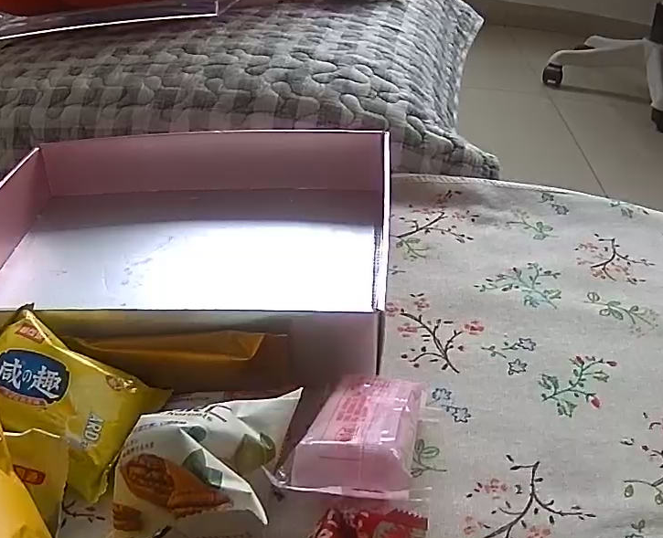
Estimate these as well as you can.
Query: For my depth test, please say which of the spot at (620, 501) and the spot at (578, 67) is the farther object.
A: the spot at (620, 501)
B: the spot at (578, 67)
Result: B: the spot at (578, 67)
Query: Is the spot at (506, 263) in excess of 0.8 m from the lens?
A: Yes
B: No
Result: B: No
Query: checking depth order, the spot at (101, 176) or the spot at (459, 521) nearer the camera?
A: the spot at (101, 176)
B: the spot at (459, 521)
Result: B: the spot at (459, 521)
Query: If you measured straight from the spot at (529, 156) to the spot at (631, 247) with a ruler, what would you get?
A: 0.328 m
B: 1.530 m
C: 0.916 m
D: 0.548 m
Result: C: 0.916 m
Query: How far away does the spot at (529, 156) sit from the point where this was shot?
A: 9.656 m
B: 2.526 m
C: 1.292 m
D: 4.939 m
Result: C: 1.292 m
